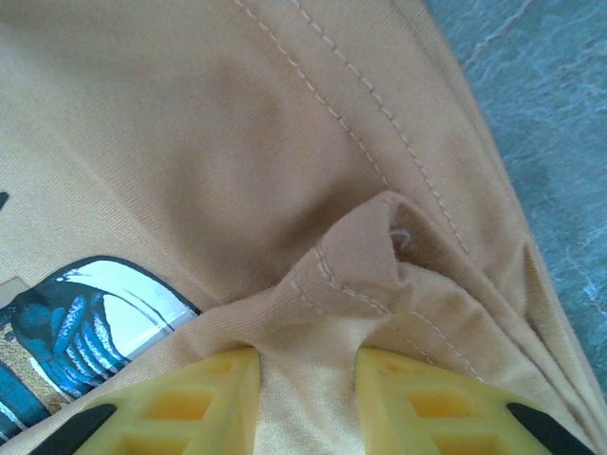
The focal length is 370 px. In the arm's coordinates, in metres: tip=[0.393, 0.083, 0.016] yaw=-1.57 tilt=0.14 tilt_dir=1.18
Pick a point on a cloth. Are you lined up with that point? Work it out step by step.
Cloth: pixel (287, 156)
Where the gripper would land: (308, 363)
Error right in the picture ≈ -0.004 m
Error up in the picture ≈ 0.053 m
Picture right, in the arm's axes = (cos(yaw), sin(yaw)) = (cos(-1.57), sin(-1.57)) = (0.001, -1.000)
Picture up, in the arm's axes = (-sin(yaw), cos(yaw)) = (1.000, 0.001)
Move = error right × picture right + error up × picture up = -0.004 × (0.001, -1.000) + 0.053 × (1.000, 0.001) = (0.053, 0.004) m
Target = tip + move = (0.393, 0.083) + (0.053, 0.004) = (0.446, 0.087) m
Length of the move = √(0.053² + 0.004²) = 0.053 m
Lined up (within 0.02 m)? 0.053 ≥ 0.02, so no
